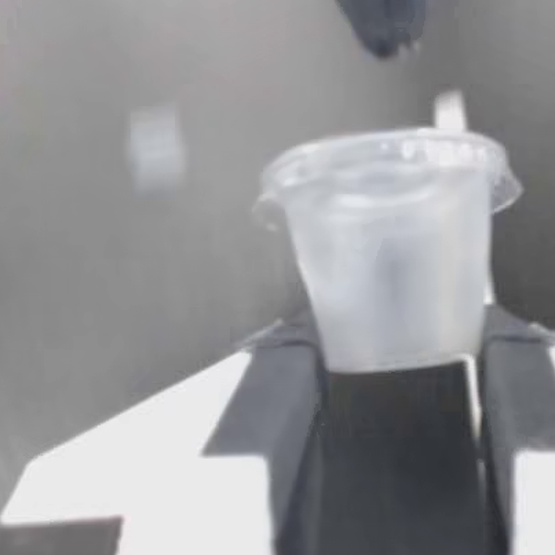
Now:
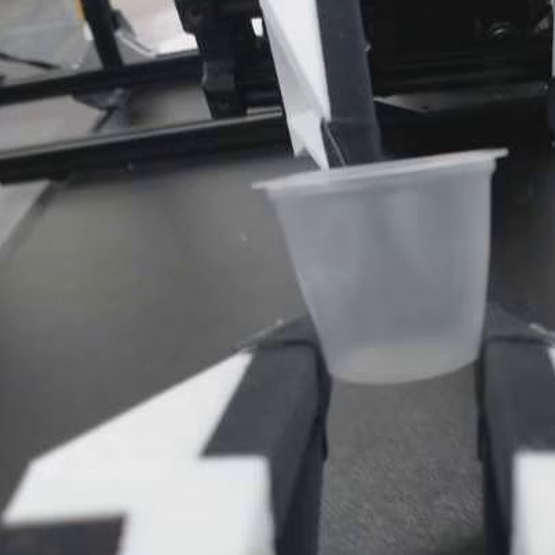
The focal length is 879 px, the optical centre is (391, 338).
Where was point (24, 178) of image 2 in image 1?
out of view
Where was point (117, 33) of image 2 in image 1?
out of view
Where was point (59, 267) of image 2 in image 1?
out of view
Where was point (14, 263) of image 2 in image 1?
out of view
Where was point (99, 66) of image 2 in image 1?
out of view
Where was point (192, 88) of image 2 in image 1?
out of view
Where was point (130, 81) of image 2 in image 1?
out of view
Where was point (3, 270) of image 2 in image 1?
out of view
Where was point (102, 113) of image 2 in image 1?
out of view
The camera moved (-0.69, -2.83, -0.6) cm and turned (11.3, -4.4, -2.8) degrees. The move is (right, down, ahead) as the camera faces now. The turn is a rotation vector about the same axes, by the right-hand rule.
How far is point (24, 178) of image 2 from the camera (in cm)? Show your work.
Match in image 1: out of view, so can't triangulate
Depth ≈ 68.9 cm
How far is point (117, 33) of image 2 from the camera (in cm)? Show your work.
Match in image 1: out of view, so can't triangulate
Depth ≈ 80.0 cm
